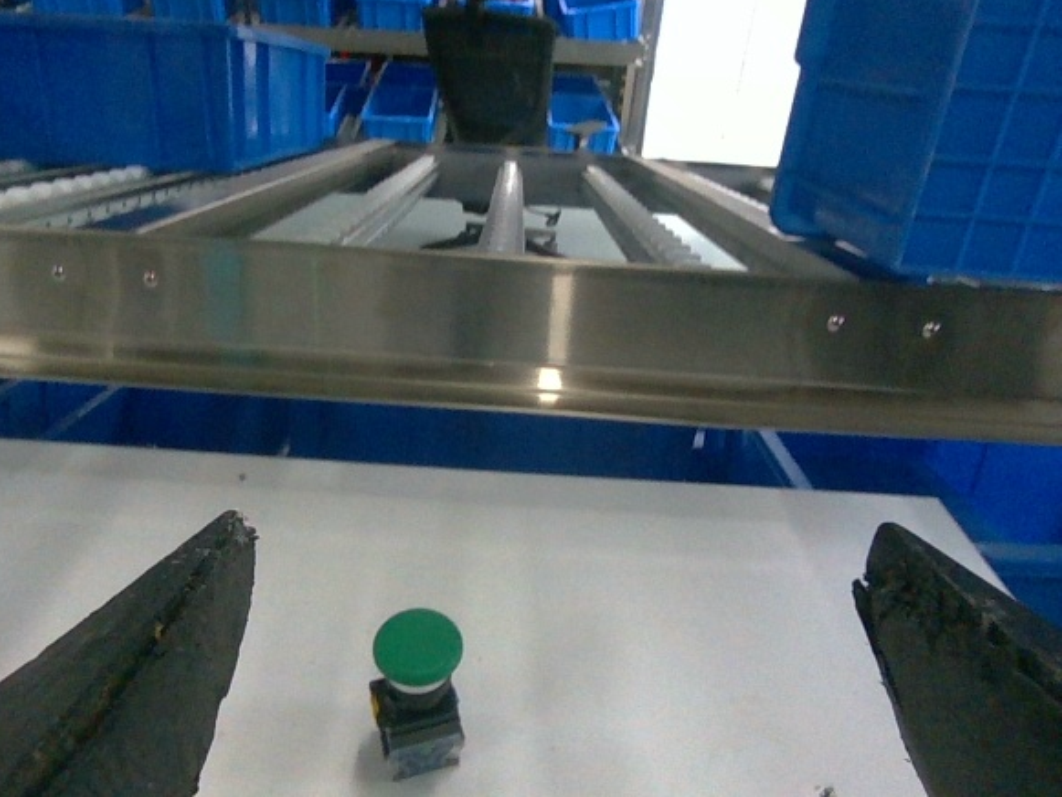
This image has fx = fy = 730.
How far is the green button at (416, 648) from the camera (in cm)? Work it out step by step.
Physical size ≈ 3.7 cm
Edges: (373, 648), (461, 648)
Size in the image = 461 - 373 = 88 px
Depth = focal length × physical size / size in the image = 730 × 3.7 / 88 = 30.7 cm
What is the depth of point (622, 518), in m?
0.512
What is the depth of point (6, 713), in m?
0.065
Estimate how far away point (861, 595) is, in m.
0.102
